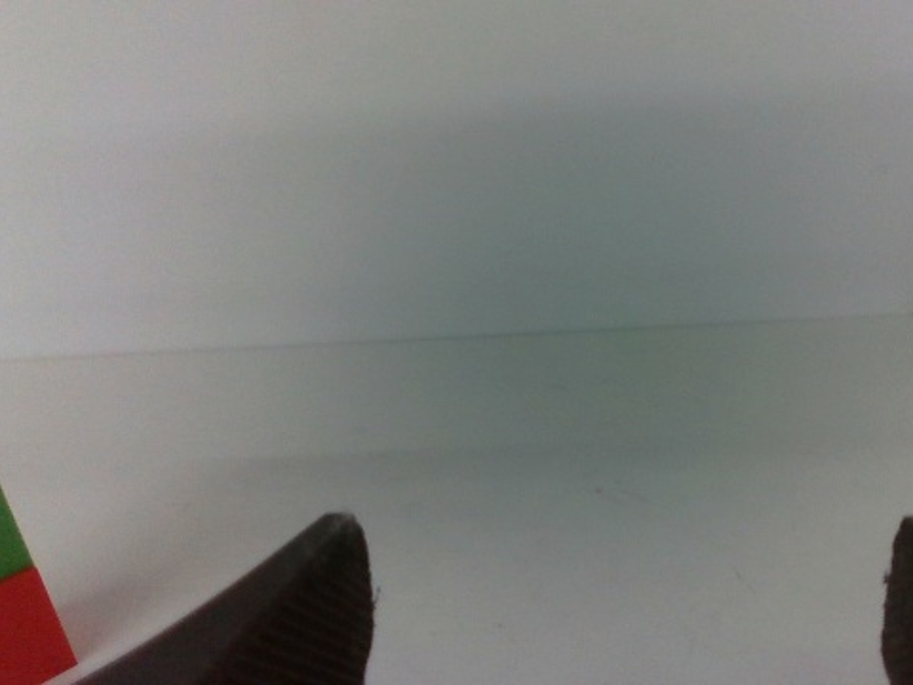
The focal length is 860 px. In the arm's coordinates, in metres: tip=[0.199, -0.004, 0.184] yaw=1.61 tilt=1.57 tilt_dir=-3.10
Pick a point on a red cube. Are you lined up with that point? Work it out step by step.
Red cube: pixel (19, 625)
Going straight down, the gripper lands: below the image
Error right in the image ≈ -0.250 m
Error up in the image ≈ 0.189 m
Image right, in the arm's axes = (cos(yaw), sin(yaw)) = (cos(1.61), sin(1.61)) = (-0.039, 0.999)
Image up, in the arm's axes = (-sin(yaw), cos(yaw)) = (-0.999, -0.039)
Move = error right × image right + error up × image up = -0.250 × (-0.039, 0.999) + 0.189 × (-0.999, -0.039) = (-0.179, -0.257) m
Target = tip + move = (0.199, -0.004) + (-0.179, -0.257) = (0.020, -0.261) m
Length of the move = √((-0.179)² + (-0.257)²) = 0.313 m
Lined up (within 0.02 m)? 0.313 ≥ 0.02, so no
